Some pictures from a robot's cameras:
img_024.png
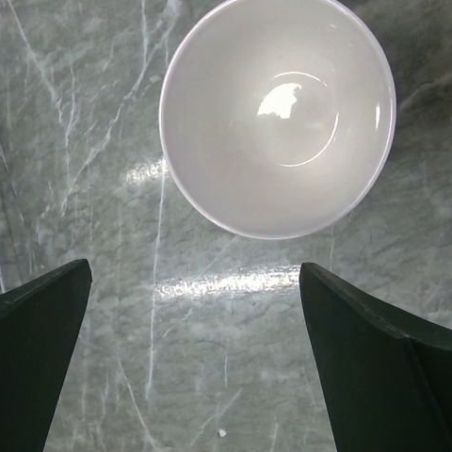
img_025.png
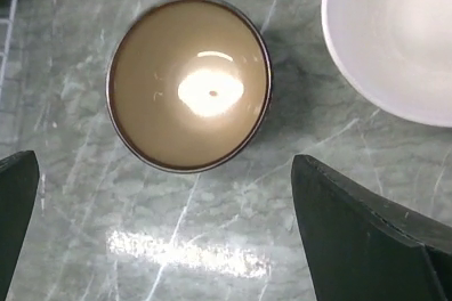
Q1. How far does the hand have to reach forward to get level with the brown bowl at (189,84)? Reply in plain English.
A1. Only counting the approach direction, the brown bowl at (189,84) is forward of the fingertip plane by 15.2 centimeters.

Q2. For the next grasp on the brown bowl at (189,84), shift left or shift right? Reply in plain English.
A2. Measured against the claw, the brown bowl at (189,84) lies right.

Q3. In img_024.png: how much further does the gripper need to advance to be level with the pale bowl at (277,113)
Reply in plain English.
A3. The along-axis distance from the fingertips to the pale bowl at (277,113) works out to 11.3 centimeters.

